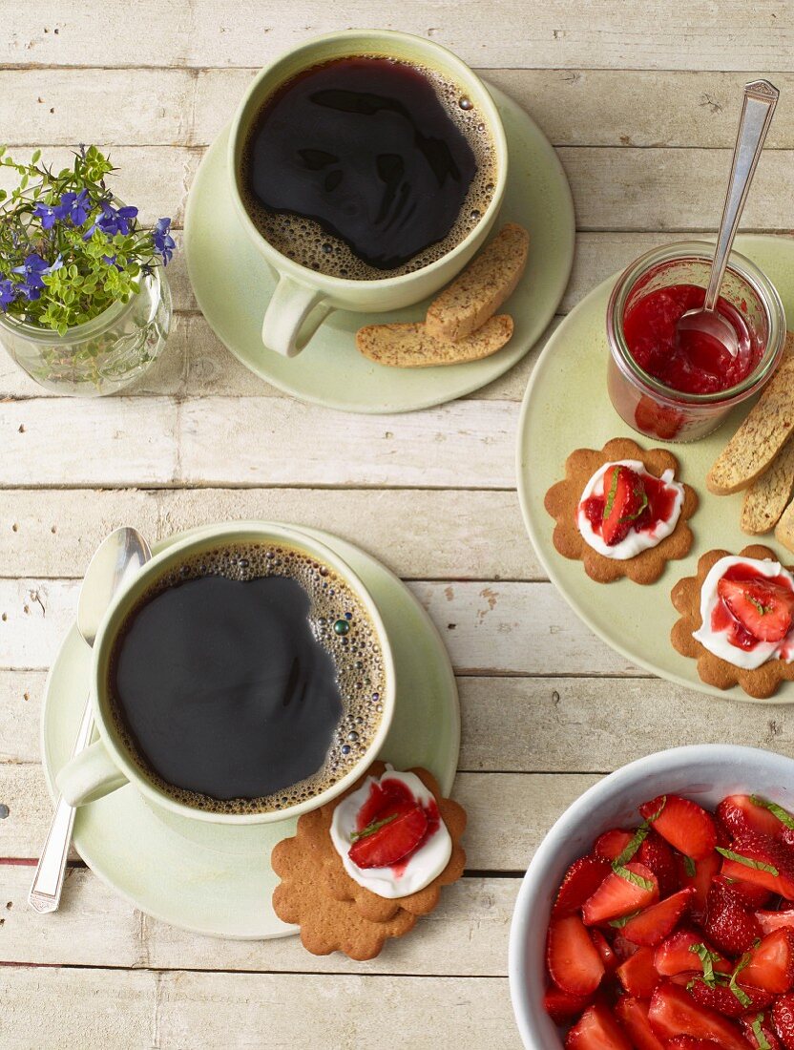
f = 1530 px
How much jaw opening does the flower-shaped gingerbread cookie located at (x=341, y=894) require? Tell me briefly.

The true width of the flower-shaped gingerbread cookie located at (x=341, y=894) is 54mm.

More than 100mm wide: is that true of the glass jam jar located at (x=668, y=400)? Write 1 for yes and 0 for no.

0

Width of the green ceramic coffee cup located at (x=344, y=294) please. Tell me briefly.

To grasp the green ceramic coffee cup located at (x=344, y=294), the gripper must open about 96mm.

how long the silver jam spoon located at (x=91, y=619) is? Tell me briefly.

The object referred to as the silver jam spoon located at (x=91, y=619) is roughly 144mm long.

